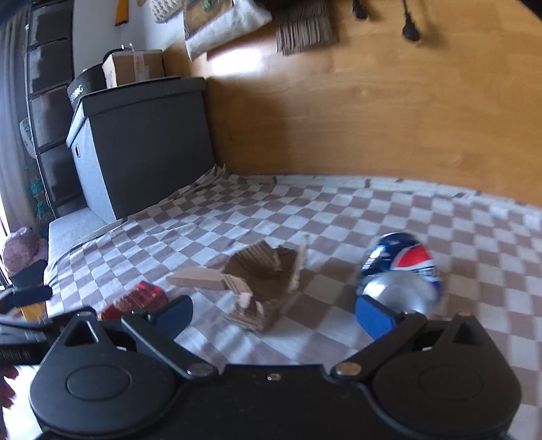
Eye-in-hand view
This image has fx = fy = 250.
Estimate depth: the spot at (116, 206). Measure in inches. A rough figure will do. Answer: 21
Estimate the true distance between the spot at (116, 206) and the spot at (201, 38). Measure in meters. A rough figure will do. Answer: 0.47
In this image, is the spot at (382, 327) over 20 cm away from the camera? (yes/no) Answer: no
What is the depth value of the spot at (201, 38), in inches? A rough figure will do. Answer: 18
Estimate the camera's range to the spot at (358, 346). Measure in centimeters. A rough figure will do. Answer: 20
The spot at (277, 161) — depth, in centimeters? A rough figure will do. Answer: 62
